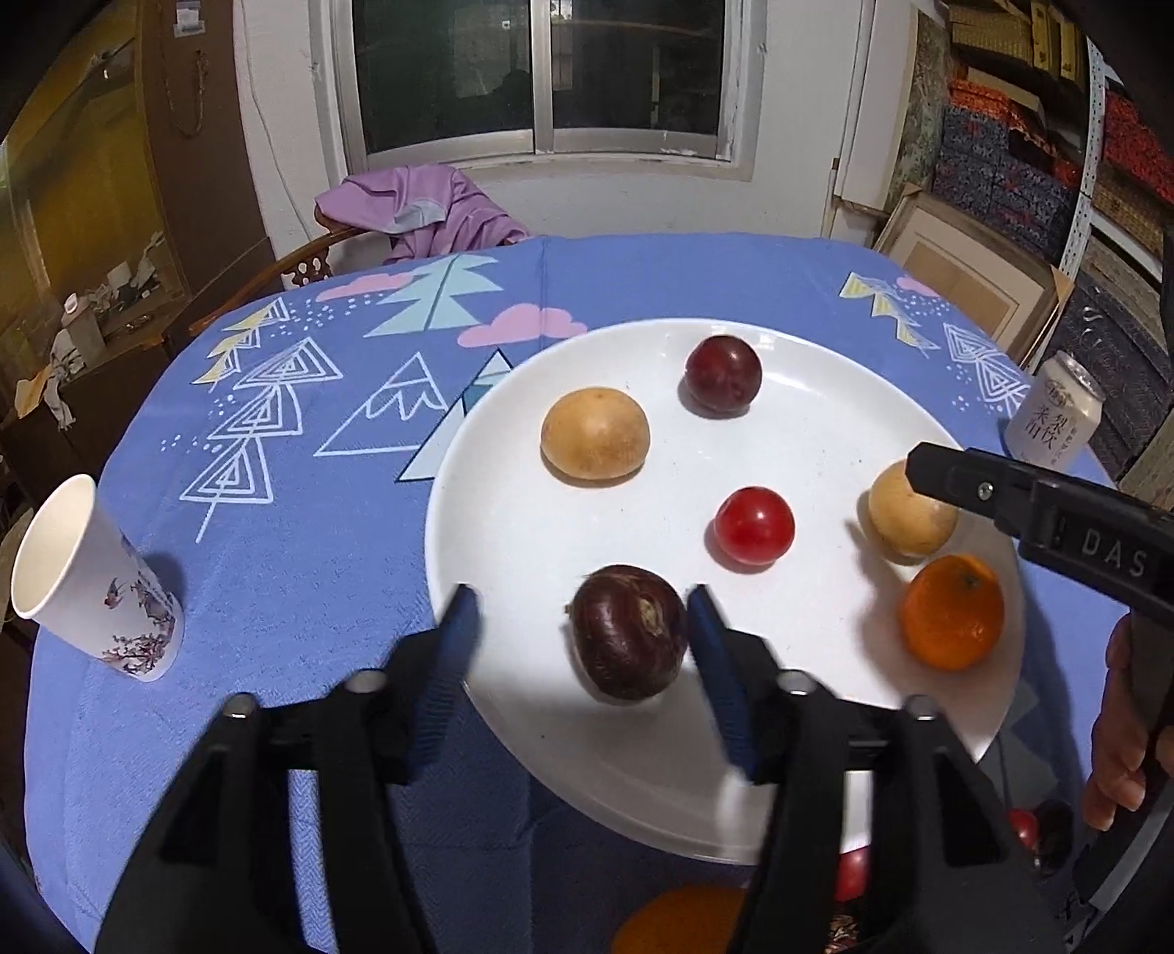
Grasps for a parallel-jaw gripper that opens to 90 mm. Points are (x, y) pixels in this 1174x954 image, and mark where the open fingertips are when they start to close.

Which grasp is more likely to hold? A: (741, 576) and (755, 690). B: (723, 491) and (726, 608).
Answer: B

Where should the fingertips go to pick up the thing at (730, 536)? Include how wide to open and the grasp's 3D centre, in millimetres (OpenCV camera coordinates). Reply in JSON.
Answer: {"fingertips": [[671, 559], [809, 533]], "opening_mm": 63, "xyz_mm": [66, 25, 171]}

